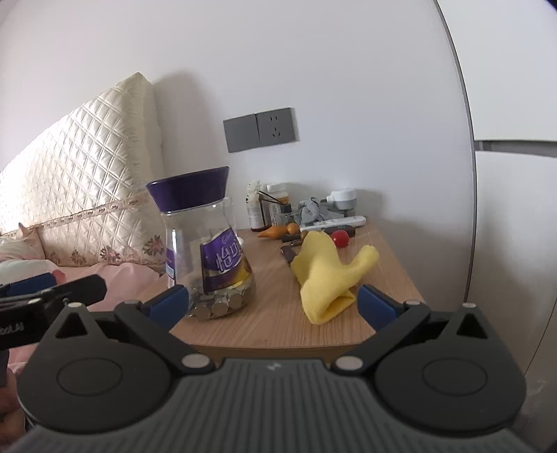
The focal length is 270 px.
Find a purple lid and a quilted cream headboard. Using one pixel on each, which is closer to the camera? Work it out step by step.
Purple lid: at (202, 187), depth ≈ 27.6 cm
Quilted cream headboard: at (76, 184), depth ≈ 61.1 cm
Compare the depths: 27.6 < 61.1
Closer: purple lid
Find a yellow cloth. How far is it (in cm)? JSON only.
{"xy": [326, 280], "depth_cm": 29.0}
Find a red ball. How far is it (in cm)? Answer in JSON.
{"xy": [341, 236], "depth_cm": 45.7}
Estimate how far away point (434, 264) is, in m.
0.629
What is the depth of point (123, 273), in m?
0.535
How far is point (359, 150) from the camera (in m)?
0.605
